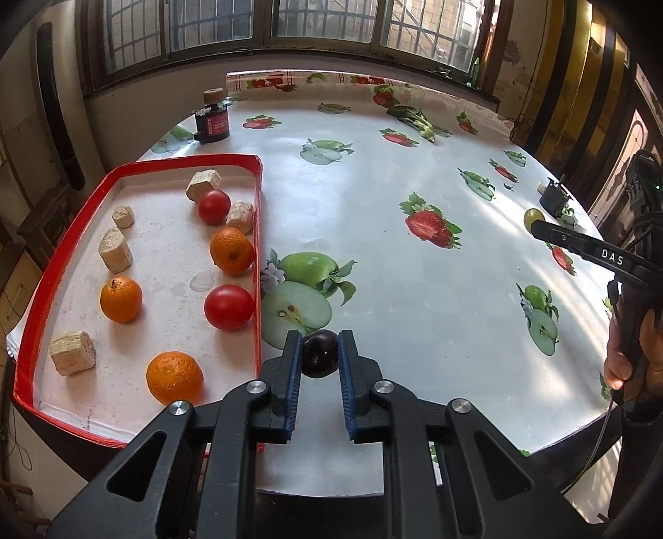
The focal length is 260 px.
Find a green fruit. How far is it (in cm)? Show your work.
Pixel: (307, 268)
Endpoints: (281, 261), (329, 274)
Span in pixels = sqrt((329 - 281)^2 + (274 - 261)^2) = 50 px
Real span: about 4.3 cm
Depth = focal length * real span / span in pixels = 260 * 4.3 / 50 = 22.4 cm
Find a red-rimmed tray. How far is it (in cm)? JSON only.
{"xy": [164, 253], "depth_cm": 20.2}
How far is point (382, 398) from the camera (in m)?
0.074
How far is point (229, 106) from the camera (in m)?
0.507
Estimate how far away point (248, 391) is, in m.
0.077
